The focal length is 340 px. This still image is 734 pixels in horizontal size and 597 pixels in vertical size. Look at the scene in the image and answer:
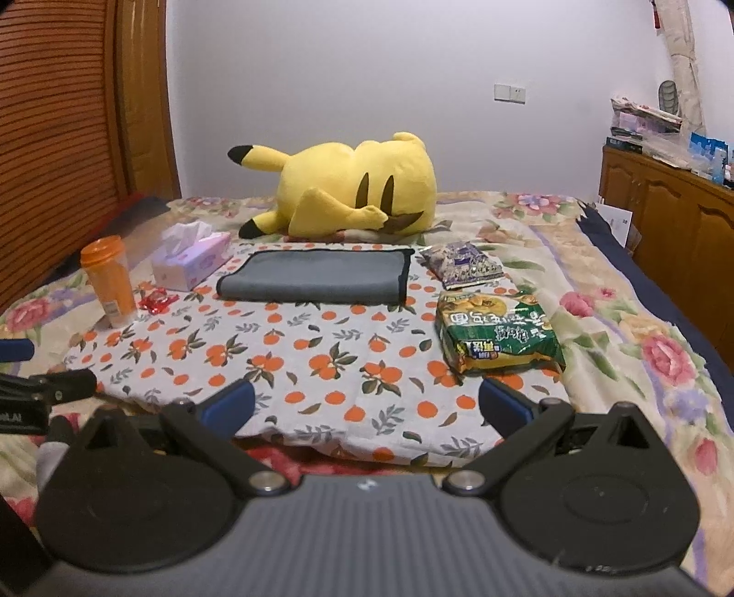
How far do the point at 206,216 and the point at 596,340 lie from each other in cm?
107.6

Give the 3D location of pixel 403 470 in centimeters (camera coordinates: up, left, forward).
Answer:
(-15.6, -3.1, 28.5)

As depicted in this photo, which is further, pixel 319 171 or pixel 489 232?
pixel 489 232

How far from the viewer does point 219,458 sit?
6.1 cm

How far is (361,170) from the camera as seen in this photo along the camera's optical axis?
0.744 meters

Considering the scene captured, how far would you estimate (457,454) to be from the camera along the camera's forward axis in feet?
0.912

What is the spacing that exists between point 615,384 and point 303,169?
74.1 centimetres

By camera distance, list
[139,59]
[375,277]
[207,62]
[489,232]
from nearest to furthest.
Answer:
[375,277] → [489,232] → [139,59] → [207,62]

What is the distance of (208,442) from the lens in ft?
0.219

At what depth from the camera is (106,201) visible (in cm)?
82.3

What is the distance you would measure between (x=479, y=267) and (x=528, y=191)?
144.3 centimetres

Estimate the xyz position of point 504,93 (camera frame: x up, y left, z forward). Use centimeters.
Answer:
(108.5, -71.1, 144.2)

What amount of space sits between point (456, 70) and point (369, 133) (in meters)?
0.592

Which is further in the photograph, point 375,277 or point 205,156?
point 205,156

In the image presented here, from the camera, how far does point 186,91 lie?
158.1 cm

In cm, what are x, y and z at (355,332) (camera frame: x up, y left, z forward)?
(-4.1, 1.8, 44.1)

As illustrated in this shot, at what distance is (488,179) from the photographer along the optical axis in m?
1.697

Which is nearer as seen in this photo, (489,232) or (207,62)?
(489,232)

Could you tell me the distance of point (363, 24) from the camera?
133.7cm

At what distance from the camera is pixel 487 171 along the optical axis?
1.674m

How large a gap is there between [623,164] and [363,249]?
157.2 cm

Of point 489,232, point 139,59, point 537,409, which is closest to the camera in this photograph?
point 537,409

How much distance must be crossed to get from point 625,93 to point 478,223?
1.591 meters
